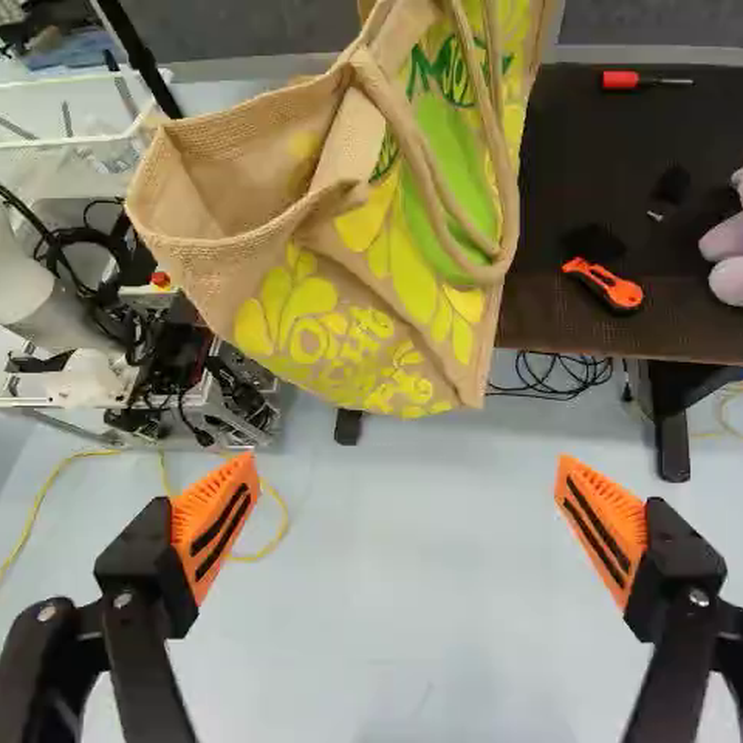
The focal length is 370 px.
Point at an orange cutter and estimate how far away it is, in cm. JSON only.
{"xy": [604, 284], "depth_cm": 46.1}
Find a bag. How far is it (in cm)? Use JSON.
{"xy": [349, 248], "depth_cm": 26.3}
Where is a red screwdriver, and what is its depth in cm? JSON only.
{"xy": [644, 79], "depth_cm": 65.1}
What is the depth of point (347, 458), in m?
1.089
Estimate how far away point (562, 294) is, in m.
0.479
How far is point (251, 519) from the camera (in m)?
1.040
